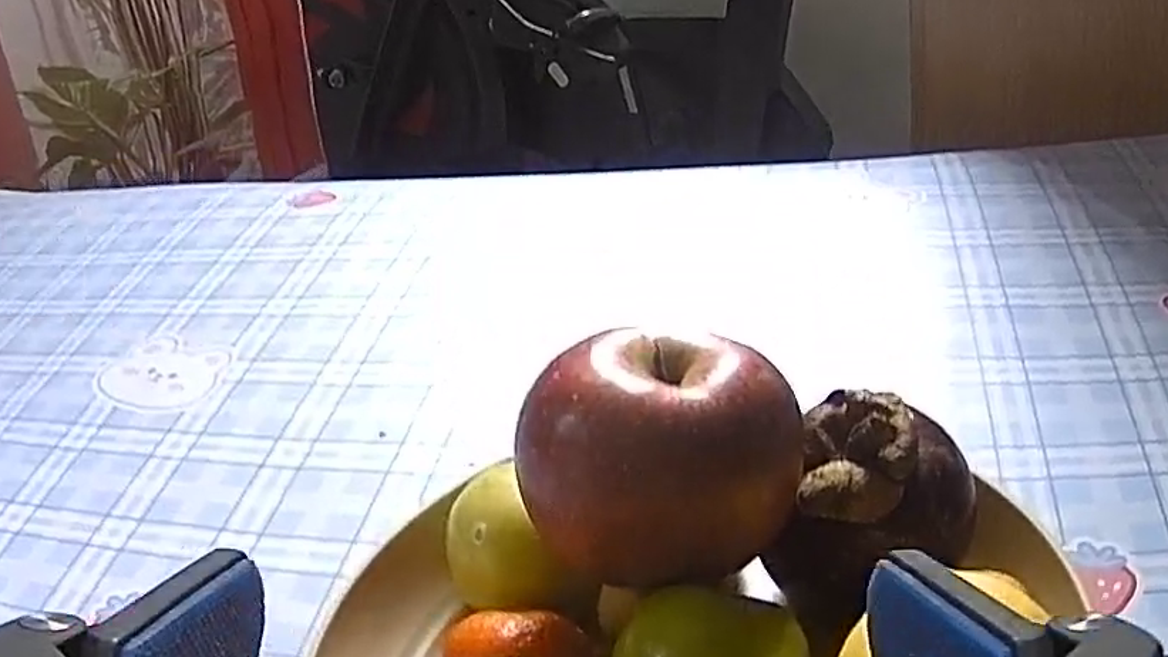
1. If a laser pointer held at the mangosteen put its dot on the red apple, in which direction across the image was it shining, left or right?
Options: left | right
left
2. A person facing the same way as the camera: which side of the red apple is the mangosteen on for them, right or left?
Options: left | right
right
